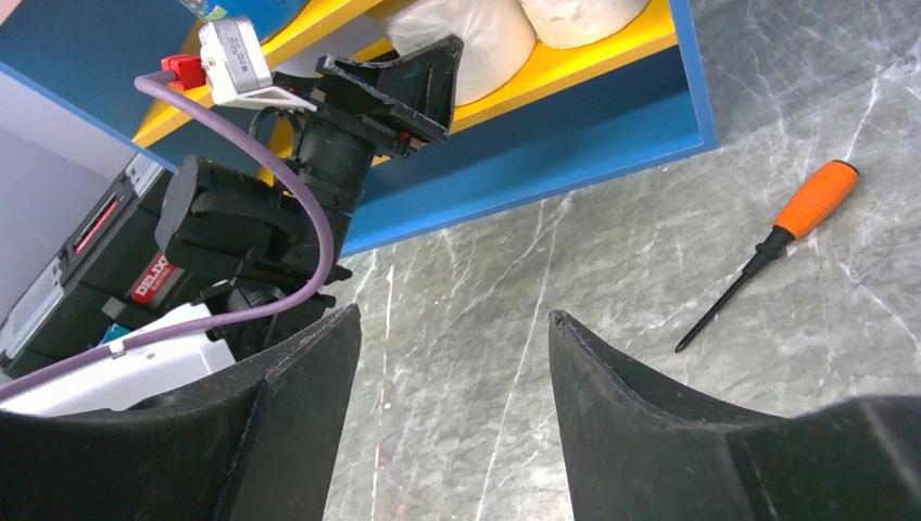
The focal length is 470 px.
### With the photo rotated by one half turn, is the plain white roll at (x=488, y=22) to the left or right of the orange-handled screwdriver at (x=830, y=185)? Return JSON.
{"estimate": "right"}

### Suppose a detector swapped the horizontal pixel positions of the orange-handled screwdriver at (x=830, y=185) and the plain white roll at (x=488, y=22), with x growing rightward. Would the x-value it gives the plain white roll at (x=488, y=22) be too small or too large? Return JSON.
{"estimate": "too large"}

